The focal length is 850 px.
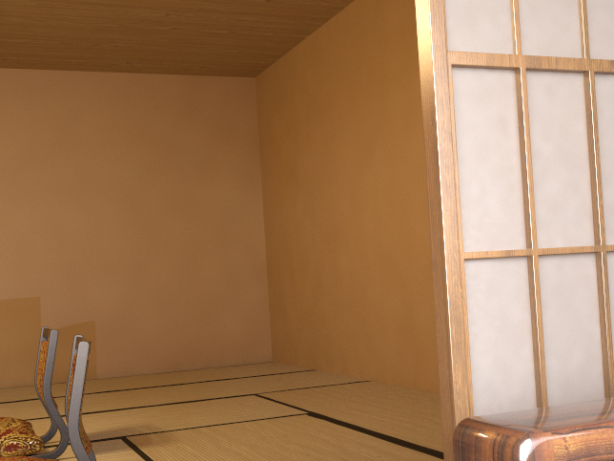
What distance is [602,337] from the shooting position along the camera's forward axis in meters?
1.35

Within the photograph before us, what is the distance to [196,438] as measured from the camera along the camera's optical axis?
12.5 ft

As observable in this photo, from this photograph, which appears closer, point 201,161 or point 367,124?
point 367,124

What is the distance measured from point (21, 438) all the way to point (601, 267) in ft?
9.09

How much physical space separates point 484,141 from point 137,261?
458 centimetres

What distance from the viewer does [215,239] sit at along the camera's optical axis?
7.25 m

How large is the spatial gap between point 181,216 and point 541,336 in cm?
604

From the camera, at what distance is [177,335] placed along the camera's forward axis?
706 centimetres

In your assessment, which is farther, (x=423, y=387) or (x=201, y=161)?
(x=201, y=161)

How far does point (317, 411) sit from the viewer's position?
172 inches

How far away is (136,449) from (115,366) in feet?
10.9

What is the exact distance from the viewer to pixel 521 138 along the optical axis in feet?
4.32

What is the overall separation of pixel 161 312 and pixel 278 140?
1726mm

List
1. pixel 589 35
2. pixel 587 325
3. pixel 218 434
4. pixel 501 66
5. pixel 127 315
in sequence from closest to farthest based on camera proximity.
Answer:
1. pixel 501 66
2. pixel 587 325
3. pixel 589 35
4. pixel 218 434
5. pixel 127 315

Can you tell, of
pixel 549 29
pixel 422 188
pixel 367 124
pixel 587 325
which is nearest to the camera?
pixel 587 325

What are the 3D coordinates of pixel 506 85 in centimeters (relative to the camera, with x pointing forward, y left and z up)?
(288, -68, 49)

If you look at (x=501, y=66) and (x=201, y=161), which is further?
(x=201, y=161)

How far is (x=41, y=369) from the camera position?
385cm

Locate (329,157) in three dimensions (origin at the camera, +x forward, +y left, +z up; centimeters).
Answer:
(607, -16, 52)

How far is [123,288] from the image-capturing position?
6927mm

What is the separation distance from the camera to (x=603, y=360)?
135cm

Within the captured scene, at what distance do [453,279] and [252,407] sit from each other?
363 centimetres

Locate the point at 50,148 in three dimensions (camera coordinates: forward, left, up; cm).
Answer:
(680, 205, 65)
